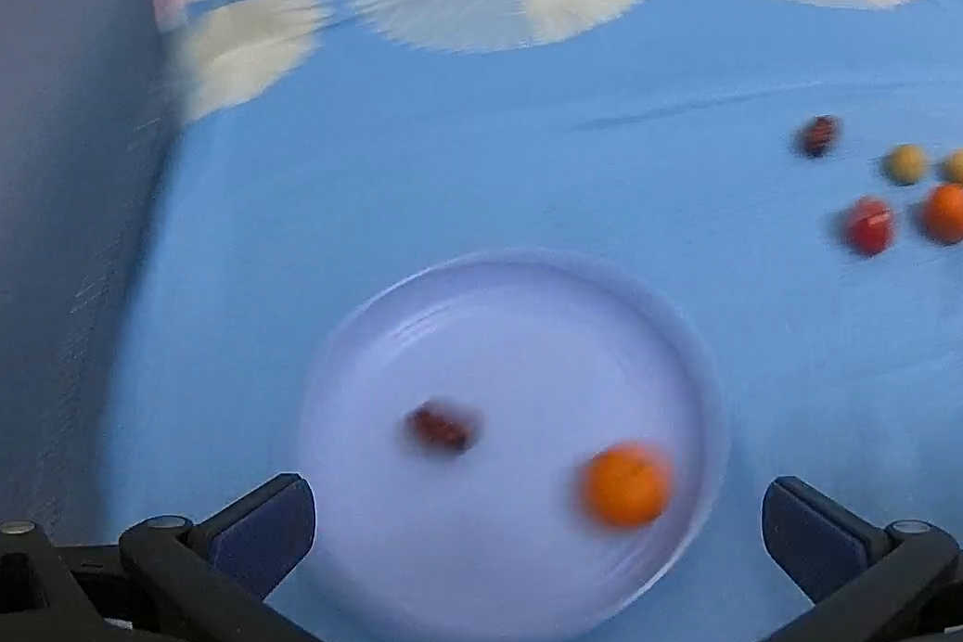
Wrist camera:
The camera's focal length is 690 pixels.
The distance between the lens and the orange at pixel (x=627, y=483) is 11.1 inches.
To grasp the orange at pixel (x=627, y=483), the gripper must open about 1.5 inches.
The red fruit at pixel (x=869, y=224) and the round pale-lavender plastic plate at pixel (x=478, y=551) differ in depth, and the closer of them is the round pale-lavender plastic plate.
